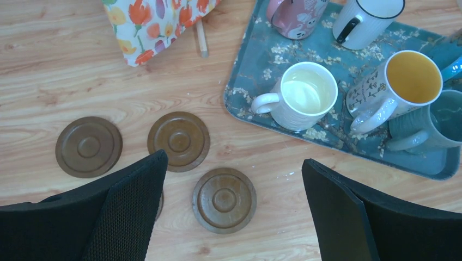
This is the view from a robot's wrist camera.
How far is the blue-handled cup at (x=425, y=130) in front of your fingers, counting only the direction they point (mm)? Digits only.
161
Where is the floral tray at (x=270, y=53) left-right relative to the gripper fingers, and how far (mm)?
right by 65
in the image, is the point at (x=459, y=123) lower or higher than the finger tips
higher
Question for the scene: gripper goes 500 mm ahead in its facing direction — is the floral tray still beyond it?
nope
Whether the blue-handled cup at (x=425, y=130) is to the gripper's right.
yep
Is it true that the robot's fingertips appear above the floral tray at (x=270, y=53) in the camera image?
nope
